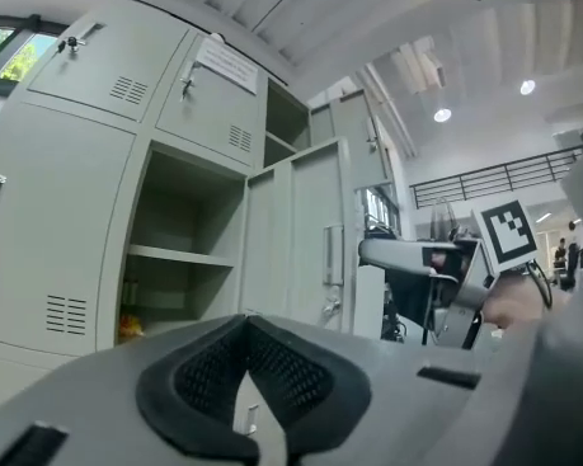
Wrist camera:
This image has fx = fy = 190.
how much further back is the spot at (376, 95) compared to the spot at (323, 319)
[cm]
355.2 centimetres

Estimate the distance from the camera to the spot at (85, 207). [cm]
19.5 centimetres

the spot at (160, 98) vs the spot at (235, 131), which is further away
the spot at (235, 131)

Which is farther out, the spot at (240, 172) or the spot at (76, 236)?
the spot at (240, 172)

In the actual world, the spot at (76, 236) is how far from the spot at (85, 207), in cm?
5.1 centimetres

